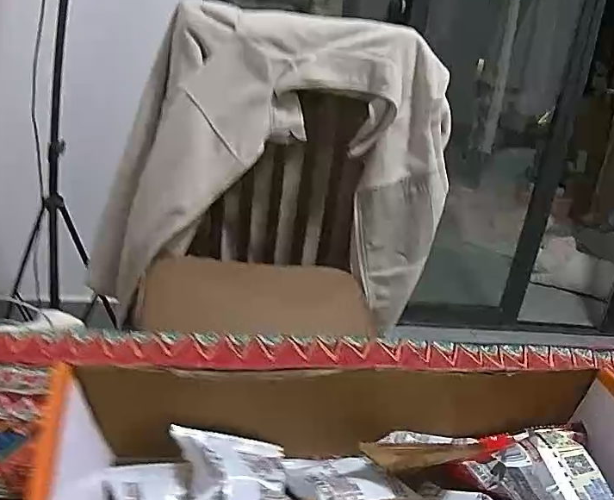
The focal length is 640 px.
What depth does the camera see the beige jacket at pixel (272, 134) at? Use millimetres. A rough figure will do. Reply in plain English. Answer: 1097 mm.
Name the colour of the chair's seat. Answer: Light brown or tan
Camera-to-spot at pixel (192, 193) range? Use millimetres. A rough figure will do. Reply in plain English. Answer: Looks like 1067 mm.
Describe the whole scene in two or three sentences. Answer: An open cardboard box holding white and printed packets sits in the foreground, beside a red patterned cloth with a zigzag design. Behind it, a pale garment is draped over a chair with a slatted, striped-looking back. A black stand is by the wall on the left, and dark-framed glass doors are on the right.
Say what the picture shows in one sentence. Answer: The picture shows an open box of packaged items in front of a chair with a garment hung over its back, in a room with glass doors.
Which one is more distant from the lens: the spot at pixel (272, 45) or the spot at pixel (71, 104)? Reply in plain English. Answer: The spot at pixel (71, 104), I'd say.
